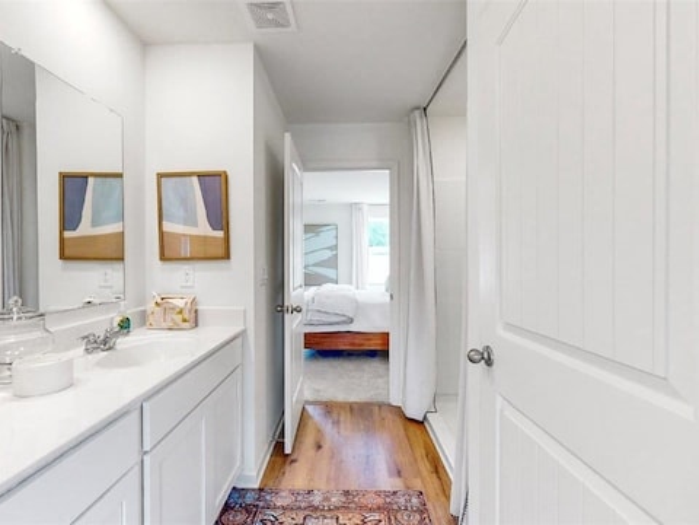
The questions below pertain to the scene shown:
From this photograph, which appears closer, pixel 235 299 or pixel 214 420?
pixel 214 420

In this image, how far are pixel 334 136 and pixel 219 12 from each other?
1533 millimetres

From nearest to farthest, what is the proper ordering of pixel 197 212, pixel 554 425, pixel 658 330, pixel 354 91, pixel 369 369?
1. pixel 658 330
2. pixel 554 425
3. pixel 197 212
4. pixel 354 91
5. pixel 369 369

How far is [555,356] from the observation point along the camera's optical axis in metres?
0.79

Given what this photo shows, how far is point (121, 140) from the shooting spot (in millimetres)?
1813

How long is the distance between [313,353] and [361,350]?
0.60 m

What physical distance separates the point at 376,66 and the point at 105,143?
1498mm

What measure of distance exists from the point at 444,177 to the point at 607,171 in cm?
265

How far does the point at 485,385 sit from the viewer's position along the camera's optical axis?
1110 millimetres

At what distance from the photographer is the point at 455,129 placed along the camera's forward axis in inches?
125

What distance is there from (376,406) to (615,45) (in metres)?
2.94

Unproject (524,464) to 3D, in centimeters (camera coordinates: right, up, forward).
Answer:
(39, -45, 90)

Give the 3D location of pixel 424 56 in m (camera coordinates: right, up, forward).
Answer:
(0.41, 1.14, 2.21)

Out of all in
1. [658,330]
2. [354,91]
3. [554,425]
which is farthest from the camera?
[354,91]

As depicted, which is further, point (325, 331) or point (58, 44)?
point (325, 331)

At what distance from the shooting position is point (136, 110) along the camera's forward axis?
1940mm

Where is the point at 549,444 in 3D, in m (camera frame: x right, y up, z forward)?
(0.40, -0.36, 0.81)

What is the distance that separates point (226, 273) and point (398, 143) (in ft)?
6.18

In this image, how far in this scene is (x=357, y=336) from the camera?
4423mm

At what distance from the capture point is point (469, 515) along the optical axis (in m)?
1.22

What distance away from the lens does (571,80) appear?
73 centimetres

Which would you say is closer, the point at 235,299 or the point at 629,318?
the point at 629,318

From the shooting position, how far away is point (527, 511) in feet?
2.89
